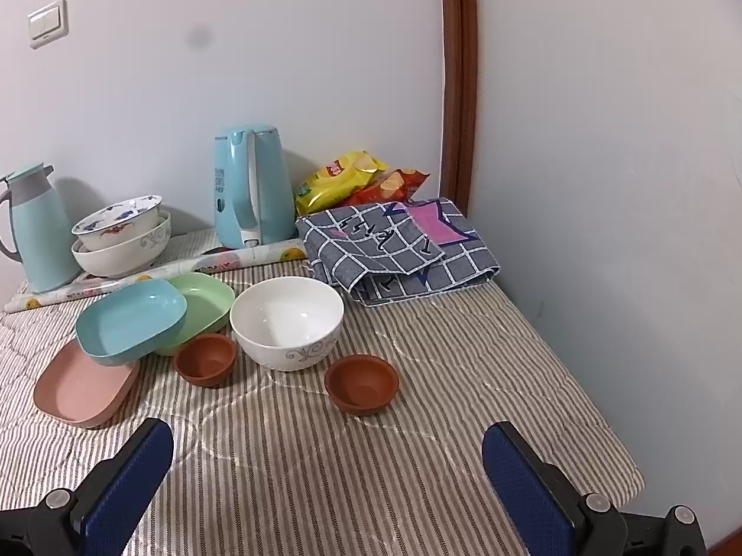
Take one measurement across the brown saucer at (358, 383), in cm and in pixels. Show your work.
Real span ≈ 7.2 cm
Edges: (324, 385), (398, 385)
Span in the image = 398 - 324 = 74 px
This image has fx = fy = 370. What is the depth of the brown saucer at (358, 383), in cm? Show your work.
Distance = focal length · real span / span in the image = 370 · 7.2 / 74 = 36.0 cm
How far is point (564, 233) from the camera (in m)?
0.476
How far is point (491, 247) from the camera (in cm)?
70.0
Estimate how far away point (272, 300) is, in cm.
43.2
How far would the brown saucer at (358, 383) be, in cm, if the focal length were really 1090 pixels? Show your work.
Distance = focal length · real span / span in the image = 1090 · 7.2 / 74 = 106.1 cm
